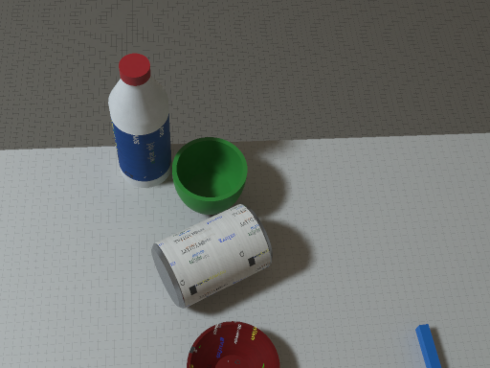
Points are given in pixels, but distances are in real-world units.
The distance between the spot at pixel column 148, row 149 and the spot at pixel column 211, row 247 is 13.1 centimetres.
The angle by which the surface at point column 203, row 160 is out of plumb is 16 degrees.
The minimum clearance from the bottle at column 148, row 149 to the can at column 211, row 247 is 8.6 centimetres.
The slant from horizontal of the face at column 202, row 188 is 0 degrees.
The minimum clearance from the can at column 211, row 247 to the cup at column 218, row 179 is 0.7 centimetres.
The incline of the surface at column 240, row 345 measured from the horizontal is 43 degrees.
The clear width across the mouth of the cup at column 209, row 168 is 7.3 centimetres.
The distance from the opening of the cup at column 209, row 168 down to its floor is 5.1 centimetres.
